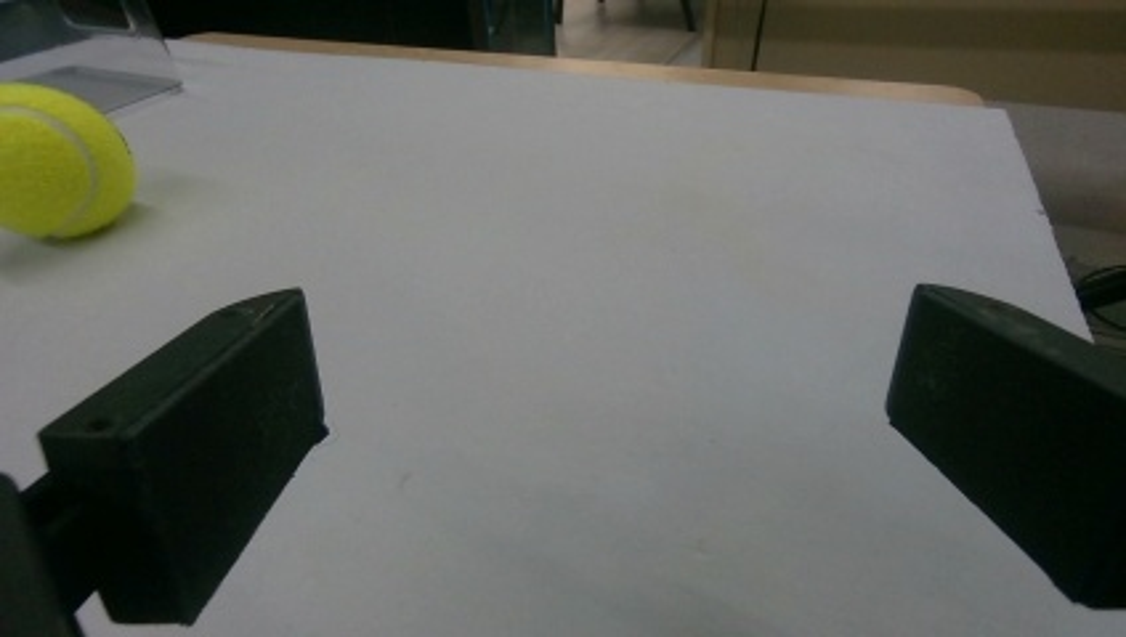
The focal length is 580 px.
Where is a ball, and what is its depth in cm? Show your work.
Pixel: (62, 160)
Opposite edges: (67, 94), (67, 237)
Size in pixels = 237 - 94 = 143 px
Physical size ≈ 6.2 cm
Distance = focal length × physical size / size in pixels = 580 × 6.2 / 143 = 25.1 cm
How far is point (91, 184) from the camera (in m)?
0.251
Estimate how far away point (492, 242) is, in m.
0.245
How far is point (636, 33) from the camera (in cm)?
301.4
